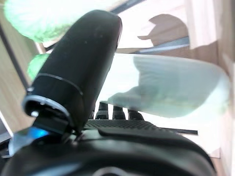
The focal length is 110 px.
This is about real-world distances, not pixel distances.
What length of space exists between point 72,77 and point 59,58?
0.013 m

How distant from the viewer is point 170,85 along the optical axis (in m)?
0.100

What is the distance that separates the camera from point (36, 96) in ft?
0.158

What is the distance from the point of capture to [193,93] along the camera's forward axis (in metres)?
0.096

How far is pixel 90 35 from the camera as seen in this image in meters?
0.066

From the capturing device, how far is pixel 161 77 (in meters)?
0.102

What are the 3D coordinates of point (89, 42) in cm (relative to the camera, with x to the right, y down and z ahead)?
(-1.1, -2.6, 6.3)

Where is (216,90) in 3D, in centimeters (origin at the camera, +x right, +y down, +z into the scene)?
(9.3, 0.1, 9.3)

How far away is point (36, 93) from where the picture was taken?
0.160 feet

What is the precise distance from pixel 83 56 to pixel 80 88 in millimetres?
18

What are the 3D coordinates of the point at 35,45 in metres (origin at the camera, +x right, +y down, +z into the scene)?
(-0.181, -0.110, 0.281)

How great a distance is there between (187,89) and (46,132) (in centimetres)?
11.0

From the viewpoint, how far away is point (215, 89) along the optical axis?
0.306 ft

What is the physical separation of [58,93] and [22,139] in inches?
1.13

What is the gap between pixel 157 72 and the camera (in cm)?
10.3

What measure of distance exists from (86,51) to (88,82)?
1.8cm

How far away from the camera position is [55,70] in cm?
5.4

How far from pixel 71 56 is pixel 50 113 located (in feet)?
0.100
